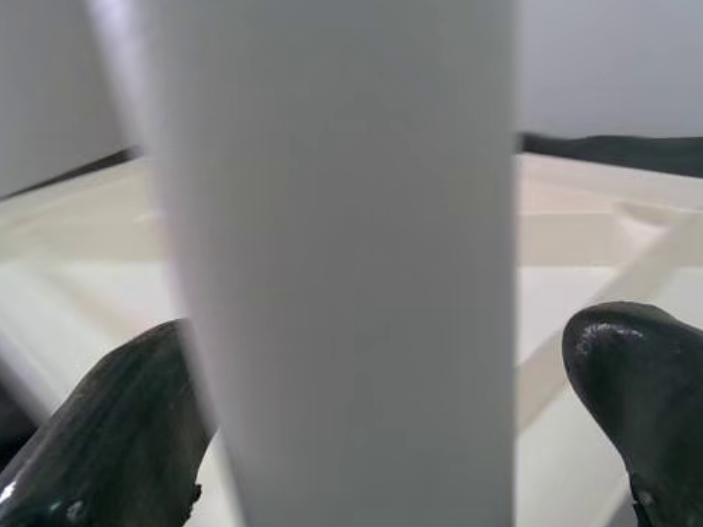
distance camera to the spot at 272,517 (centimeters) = 7
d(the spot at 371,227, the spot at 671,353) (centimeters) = 4
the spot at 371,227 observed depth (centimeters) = 6
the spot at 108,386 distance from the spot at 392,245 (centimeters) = 4
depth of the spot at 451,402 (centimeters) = 8
